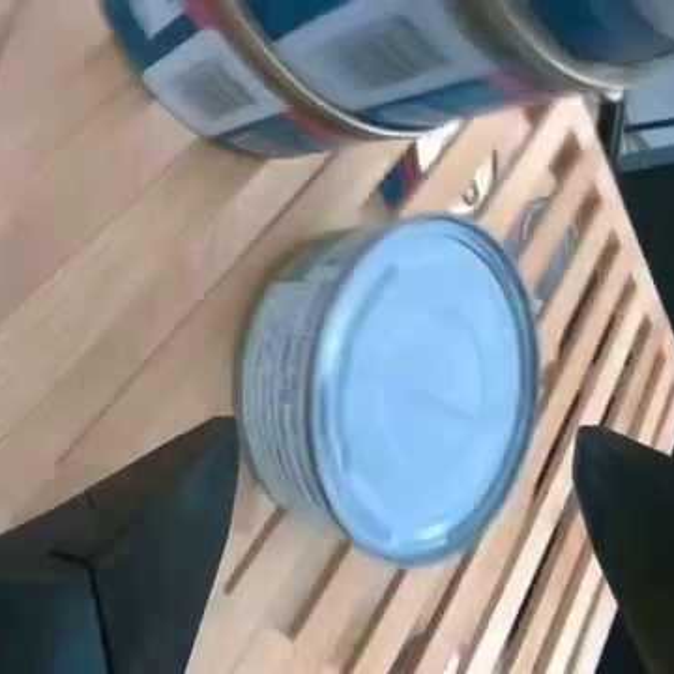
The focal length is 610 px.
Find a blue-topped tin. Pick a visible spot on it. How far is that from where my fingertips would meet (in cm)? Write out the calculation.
Where the fingertips would meet: at (416, 440), depth ≈ 10.9 cm
Blue-topped tin: at (399, 382), depth ≈ 14.1 cm
Ahead = object depth - fingertip depth = 14.1 - 10.9 = 3.2 cm
Right of the fingertips ≈ -0.1 cm
Down from the fingertips ≈ -0.8 cm
Distance = √(ahead² + right² + down²) = √(3.2² + (-0.1)² + (-0.8)²) = 3.3 cm
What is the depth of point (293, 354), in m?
0.132
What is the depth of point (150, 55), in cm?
12.0
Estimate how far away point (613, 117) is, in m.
0.609
